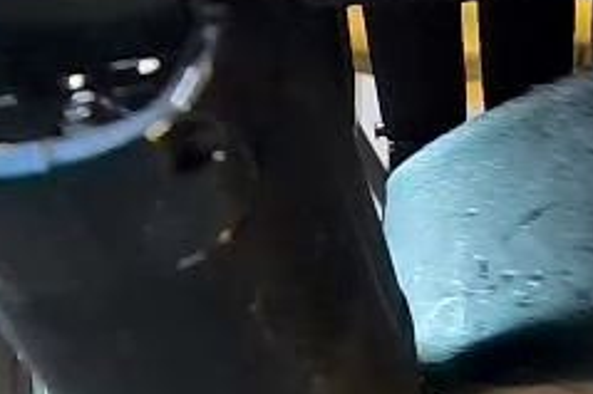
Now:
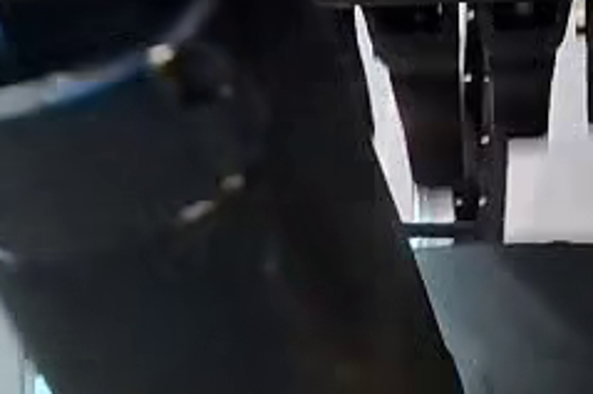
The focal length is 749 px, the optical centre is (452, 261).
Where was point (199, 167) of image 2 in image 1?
on the gripper
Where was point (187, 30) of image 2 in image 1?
on the gripper
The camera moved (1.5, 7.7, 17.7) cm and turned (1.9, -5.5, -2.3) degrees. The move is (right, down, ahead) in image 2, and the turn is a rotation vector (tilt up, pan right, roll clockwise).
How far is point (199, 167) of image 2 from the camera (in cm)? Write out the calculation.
In image 1: it moves with the camera, so can't triangulate
Depth ≈ 5.6 cm
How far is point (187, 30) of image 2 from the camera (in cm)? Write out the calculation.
In image 1: it moves with the camera, so can't triangulate
Depth ≈ 5.3 cm
